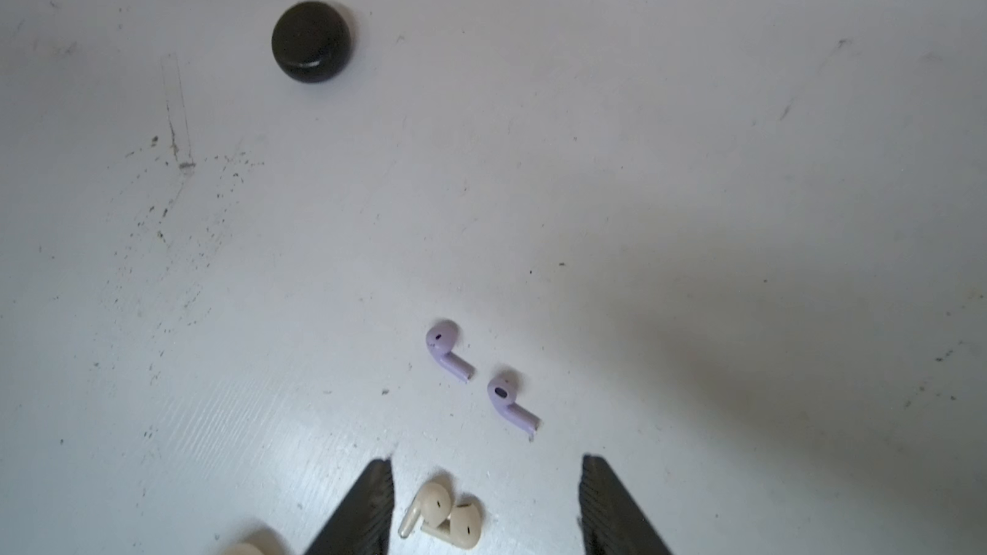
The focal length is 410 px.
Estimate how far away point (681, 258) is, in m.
0.221
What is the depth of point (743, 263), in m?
0.216
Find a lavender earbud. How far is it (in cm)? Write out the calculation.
Position in the image: (501, 389)
Endpoints: (493, 380), (533, 436)
Apparent size = √((533 − 493)² + (436 − 380)²) = 69 px
Physical size ≈ 3.4 cm
Depth = focal length × physical size / apparent size = 410 × 3.4 / 69 = 20.2 cm
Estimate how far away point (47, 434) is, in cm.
24.8
